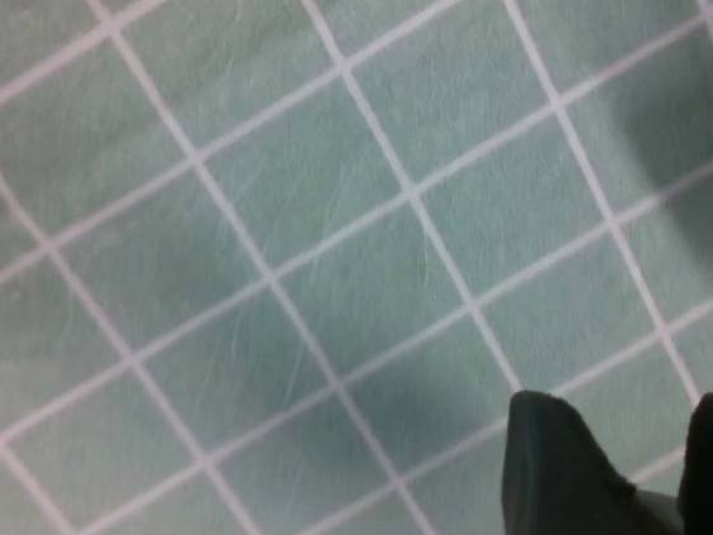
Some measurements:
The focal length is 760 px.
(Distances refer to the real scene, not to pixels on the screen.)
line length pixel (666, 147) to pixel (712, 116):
1.4 cm.
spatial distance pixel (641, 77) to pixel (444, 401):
10.4 cm.
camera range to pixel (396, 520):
23.0 cm.
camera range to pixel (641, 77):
21.0 cm.
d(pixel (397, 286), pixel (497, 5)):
7.8 cm.
